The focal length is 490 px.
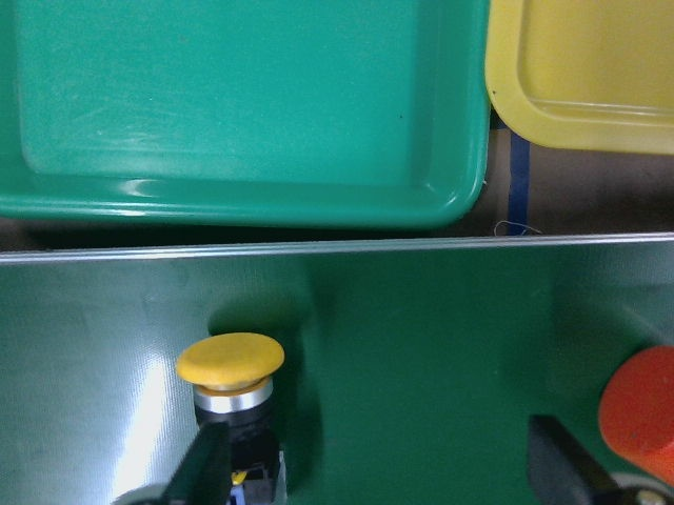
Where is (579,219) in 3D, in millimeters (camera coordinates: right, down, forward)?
(128, -18, 259)

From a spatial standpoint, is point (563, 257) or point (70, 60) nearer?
point (563, 257)

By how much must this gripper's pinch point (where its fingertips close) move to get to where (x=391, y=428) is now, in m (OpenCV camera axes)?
(0.009, 0.014, 0.039)

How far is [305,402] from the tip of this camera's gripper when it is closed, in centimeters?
4.5

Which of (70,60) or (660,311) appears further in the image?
(70,60)

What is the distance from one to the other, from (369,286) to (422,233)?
7.0 centimetres

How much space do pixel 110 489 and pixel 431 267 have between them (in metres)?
0.160

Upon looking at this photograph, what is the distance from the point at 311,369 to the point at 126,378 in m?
0.073

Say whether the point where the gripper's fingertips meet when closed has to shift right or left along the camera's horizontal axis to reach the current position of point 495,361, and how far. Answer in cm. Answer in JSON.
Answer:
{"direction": "right", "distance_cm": 5.1}

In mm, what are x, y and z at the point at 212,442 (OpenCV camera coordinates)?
(-34, 50, 131)

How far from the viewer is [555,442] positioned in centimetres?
12.6

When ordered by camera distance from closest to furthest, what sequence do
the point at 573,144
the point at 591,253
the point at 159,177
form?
the point at 591,253
the point at 573,144
the point at 159,177

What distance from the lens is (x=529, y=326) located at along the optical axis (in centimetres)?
19.4

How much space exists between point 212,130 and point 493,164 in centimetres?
14.6

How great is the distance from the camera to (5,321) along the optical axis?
190mm

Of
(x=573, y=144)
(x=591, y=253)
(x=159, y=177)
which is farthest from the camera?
(x=159, y=177)

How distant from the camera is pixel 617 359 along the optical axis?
0.645ft

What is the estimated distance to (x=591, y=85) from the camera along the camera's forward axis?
0.809 ft

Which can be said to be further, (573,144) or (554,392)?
(573,144)

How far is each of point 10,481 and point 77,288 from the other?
87mm

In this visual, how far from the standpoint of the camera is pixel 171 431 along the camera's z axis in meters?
0.198

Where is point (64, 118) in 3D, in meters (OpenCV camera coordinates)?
(-0.138, -0.069, 0.246)

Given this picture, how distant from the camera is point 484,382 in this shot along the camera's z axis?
19.7cm

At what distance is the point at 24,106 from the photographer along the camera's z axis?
24.5 centimetres

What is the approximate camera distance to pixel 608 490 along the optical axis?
10.8cm

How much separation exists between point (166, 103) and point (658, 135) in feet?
0.770

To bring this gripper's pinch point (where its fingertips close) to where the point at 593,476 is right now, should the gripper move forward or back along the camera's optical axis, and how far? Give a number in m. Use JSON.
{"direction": "back", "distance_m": 0.050}
